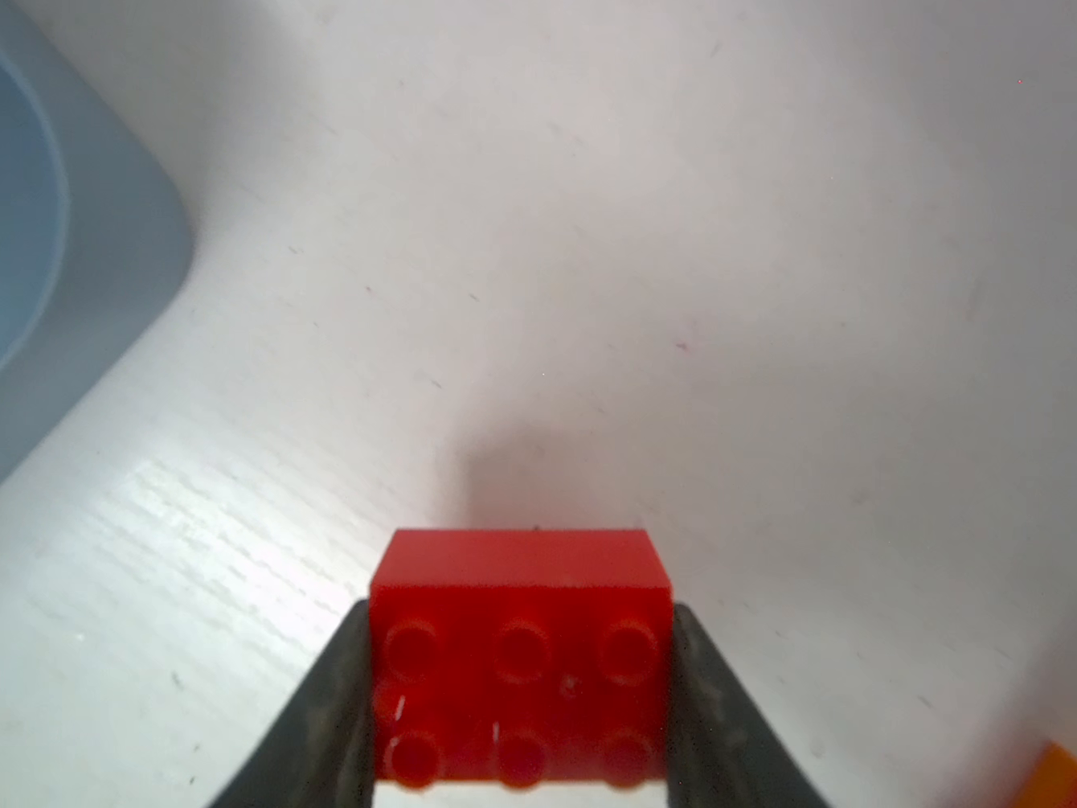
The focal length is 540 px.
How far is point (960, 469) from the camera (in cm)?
12.2
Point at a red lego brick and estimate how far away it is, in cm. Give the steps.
Position in the image: (520, 624)
Opposite edges: (372, 658), (669, 658)
Apparent size = 669 - 372 = 297 px
Actual size ≈ 4.4 cm
Depth = focal length × actual size / apparent size = 540 × 4.4 / 297 = 8.0 cm
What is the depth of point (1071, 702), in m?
0.123
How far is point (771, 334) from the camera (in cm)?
11.9
